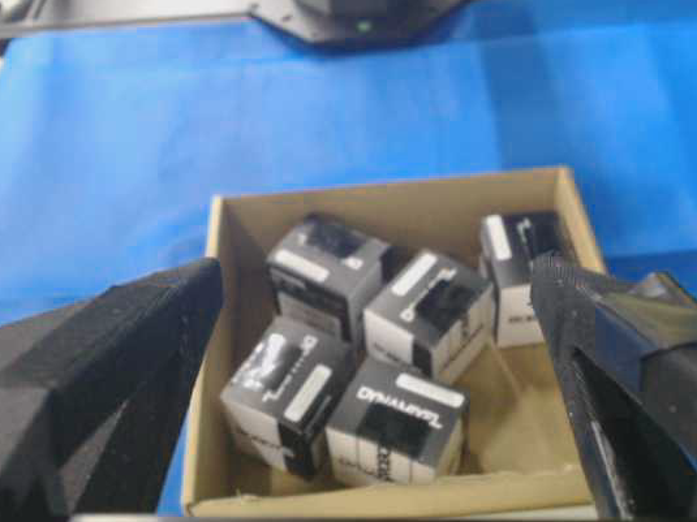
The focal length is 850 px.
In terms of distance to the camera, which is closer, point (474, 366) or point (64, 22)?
point (474, 366)

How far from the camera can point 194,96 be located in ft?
2.284

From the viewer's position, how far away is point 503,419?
1.544 feet

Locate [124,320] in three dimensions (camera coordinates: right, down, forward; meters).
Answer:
(-0.030, 0.008, 0.113)

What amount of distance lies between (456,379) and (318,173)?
20.5 cm

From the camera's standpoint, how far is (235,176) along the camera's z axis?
2.056ft

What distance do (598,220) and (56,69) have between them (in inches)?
18.73

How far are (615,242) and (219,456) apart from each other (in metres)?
0.291

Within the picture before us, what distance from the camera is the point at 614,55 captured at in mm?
695

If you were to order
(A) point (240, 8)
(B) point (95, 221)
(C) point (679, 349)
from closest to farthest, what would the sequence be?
(C) point (679, 349) < (B) point (95, 221) < (A) point (240, 8)

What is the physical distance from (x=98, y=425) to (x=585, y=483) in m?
0.318

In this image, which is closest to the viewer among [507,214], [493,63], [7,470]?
[7,470]

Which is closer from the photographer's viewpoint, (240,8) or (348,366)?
(348,366)

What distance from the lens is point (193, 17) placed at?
2.563 feet

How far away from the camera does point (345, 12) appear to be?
73.4cm

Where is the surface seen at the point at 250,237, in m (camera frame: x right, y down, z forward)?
(-0.061, -0.015, 0.534)

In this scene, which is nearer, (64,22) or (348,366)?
(348,366)

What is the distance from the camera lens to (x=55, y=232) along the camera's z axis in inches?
23.57

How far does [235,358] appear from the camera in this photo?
513 mm

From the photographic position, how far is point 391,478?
0.419 m

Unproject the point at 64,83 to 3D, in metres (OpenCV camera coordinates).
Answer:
(-0.241, -0.151, 0.722)

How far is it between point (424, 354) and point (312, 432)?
0.239 ft

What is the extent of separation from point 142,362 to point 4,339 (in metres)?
0.019
